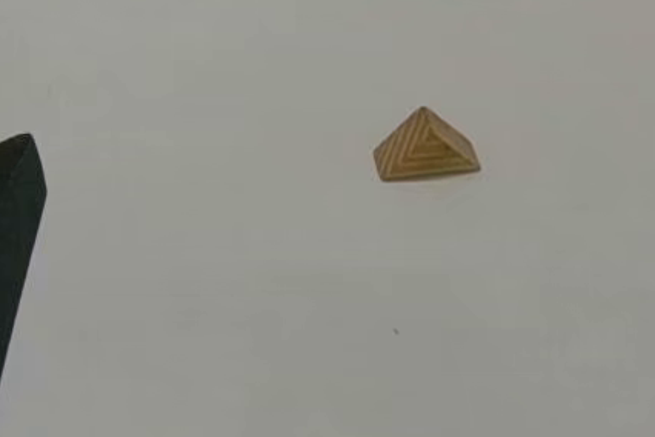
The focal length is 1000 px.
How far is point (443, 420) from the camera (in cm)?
35.8
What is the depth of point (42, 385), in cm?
37.4
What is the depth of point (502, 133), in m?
0.492
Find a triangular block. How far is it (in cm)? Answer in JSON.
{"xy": [428, 151], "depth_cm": 46.0}
